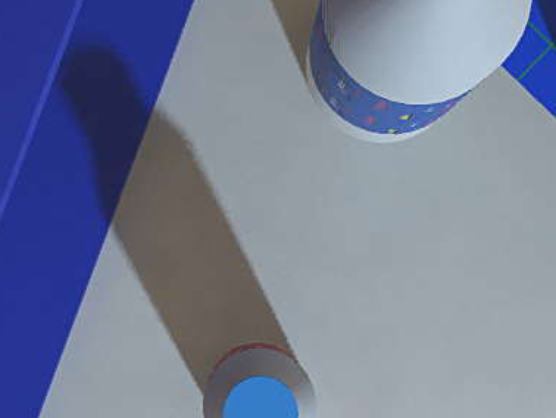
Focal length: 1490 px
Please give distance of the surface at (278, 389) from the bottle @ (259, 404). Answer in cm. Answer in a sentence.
From the surface at (278, 389) to the bottle @ (259, 404) it is 1 cm.
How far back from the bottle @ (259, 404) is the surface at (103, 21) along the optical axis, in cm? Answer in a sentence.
Subtracting the depth of the bottle @ (259, 404) from that of the surface at (103, 21) gives 13 cm.
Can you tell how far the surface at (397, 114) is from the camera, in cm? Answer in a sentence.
The distance from the camera to the surface at (397, 114) is 62 cm.
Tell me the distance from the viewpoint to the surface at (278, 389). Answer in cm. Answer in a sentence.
The picture puts the surface at (278, 389) at a depth of 59 cm.
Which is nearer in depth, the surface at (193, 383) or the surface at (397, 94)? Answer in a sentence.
In this photo, of the surface at (193, 383) and the surface at (397, 94), the one closer to the camera is the surface at (397, 94).
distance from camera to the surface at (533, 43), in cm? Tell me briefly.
The surface at (533, 43) is at a depth of 74 cm.
